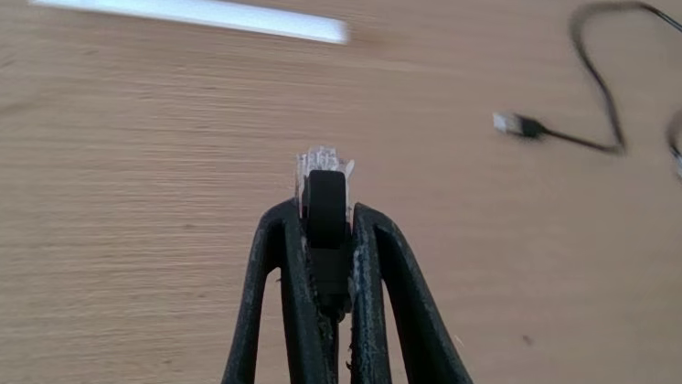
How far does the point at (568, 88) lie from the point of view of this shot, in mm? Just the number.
450
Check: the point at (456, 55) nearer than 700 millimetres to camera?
yes
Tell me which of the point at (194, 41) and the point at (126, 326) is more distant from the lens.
point at (194, 41)
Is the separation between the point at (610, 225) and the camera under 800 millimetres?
yes
